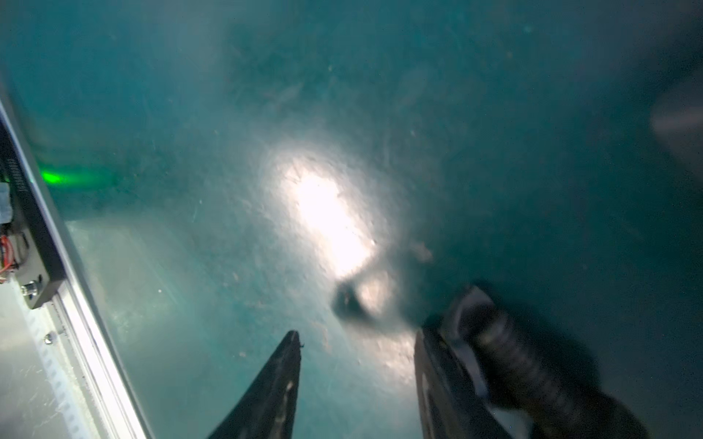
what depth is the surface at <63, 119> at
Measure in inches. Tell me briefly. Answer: It's roughly 7.2 in from the lens.
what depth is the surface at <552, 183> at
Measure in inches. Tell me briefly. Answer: 2.9 in.
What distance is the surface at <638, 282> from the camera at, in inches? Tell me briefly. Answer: Estimated at 2.7 in.
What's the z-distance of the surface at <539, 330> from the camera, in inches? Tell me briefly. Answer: Roughly 3.1 in from the viewpoint.
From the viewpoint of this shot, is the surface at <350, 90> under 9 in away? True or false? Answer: True.
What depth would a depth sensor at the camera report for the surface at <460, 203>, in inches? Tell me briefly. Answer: The surface at <460, 203> sits about 3.3 in away.
